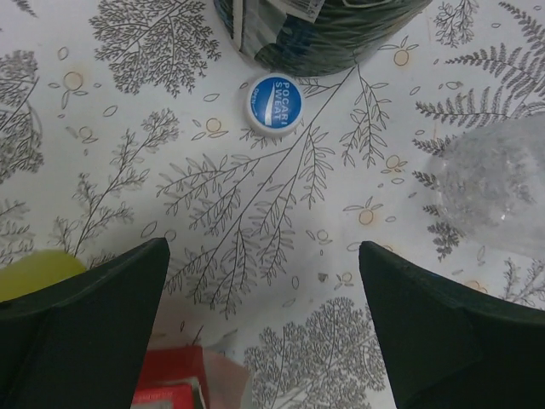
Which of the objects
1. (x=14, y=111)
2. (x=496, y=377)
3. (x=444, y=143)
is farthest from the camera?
(x=444, y=143)

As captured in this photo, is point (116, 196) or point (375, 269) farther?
point (116, 196)

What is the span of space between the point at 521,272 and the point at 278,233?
15.0cm

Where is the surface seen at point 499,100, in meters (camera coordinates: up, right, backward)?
(0.060, 0.132, -0.186)

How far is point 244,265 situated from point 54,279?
90 mm

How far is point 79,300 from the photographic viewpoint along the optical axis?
0.079m

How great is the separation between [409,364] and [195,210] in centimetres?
12.1

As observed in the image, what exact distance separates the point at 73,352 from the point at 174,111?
0.125 metres

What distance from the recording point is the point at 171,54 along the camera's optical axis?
167mm

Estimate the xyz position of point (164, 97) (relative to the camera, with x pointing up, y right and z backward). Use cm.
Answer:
(5.6, -5.1, -16.9)

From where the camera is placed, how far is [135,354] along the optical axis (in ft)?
0.375

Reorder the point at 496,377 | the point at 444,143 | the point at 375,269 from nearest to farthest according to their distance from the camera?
the point at 496,377
the point at 375,269
the point at 444,143

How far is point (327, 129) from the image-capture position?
17.9cm

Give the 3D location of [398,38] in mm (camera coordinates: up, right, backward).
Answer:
(90, 71, -177)

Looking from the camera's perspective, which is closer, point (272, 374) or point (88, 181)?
point (88, 181)

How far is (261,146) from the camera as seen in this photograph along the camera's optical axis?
0.579 ft

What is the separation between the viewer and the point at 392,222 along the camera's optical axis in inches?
7.39

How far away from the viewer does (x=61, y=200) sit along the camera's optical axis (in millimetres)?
170

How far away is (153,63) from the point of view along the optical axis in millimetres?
167

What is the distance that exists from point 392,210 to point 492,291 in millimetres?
82

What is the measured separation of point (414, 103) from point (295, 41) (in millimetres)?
86

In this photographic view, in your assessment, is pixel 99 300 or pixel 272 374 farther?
pixel 272 374

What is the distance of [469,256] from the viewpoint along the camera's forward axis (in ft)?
0.638
